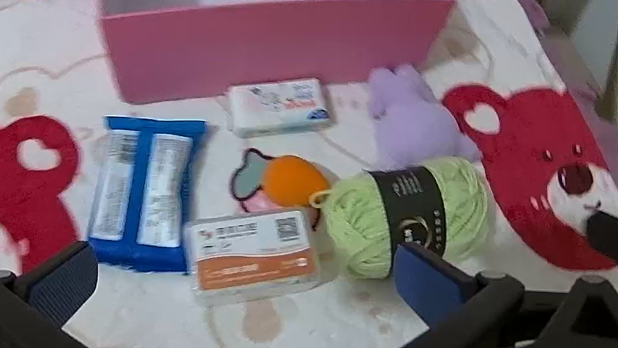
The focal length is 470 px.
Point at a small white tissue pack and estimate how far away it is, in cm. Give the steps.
Pixel: (279, 105)
Edges: (228, 112), (327, 103)
Span in the image = √((327 - 228)² + (112 - 103)²) = 99 px
True span ≈ 8.5 cm
Distance = focal length × true span / span in the image = 470 × 8.5 / 99 = 40.4 cm
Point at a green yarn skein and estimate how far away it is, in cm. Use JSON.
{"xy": [412, 215], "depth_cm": 29.5}
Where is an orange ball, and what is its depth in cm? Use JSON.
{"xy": [293, 177], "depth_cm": 35.7}
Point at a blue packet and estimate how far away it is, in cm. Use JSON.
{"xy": [143, 190], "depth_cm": 35.3}
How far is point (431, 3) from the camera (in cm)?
35.1
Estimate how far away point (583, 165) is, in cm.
39.7
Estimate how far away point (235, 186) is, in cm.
37.8
